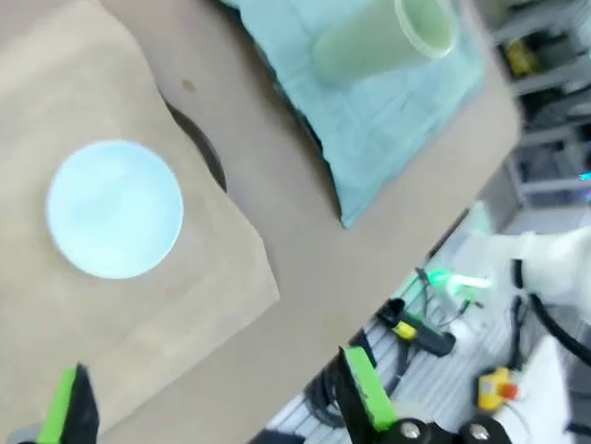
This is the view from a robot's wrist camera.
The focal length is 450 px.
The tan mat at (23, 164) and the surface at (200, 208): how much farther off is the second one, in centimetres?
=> By about 8.6 centimetres.
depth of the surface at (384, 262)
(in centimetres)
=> 59.0 centimetres, roughly.
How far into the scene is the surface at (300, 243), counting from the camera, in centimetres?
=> Somewhere near 51.9 centimetres.
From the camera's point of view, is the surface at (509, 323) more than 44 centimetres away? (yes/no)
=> yes
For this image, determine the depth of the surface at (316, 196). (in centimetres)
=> Roughly 53.4 centimetres.
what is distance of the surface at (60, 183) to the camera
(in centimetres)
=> The depth is 32.8 centimetres.
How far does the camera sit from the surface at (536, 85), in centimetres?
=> Roughly 192.8 centimetres.
